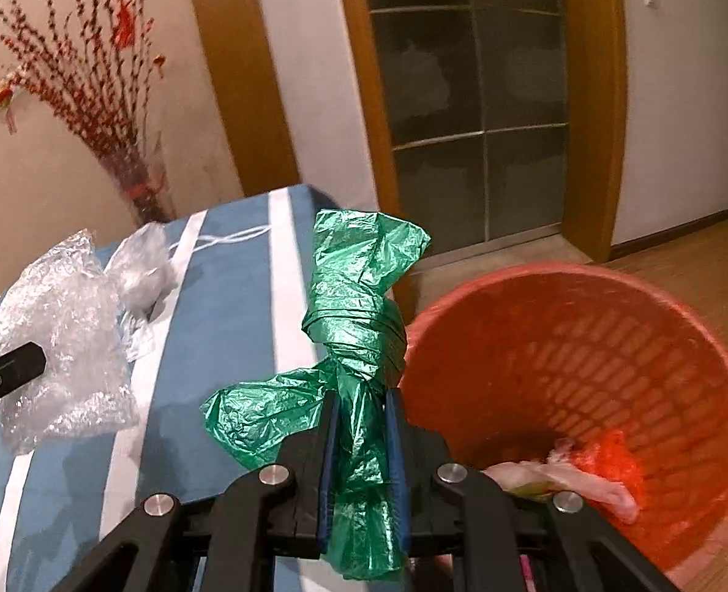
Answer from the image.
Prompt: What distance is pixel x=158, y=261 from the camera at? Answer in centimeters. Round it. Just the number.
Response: 34

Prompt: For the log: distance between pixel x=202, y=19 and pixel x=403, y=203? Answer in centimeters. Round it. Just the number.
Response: 98

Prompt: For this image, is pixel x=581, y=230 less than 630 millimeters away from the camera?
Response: no

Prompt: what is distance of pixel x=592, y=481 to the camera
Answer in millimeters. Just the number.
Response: 271

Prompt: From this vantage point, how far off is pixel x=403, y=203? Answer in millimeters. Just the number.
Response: 1426

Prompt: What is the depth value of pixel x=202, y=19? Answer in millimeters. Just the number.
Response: 666

